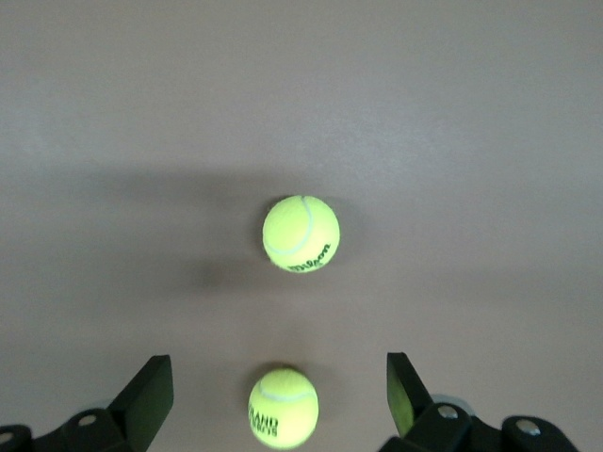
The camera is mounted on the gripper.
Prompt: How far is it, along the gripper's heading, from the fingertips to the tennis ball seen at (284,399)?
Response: about 15.4 cm

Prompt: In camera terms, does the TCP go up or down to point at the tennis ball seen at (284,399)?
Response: down

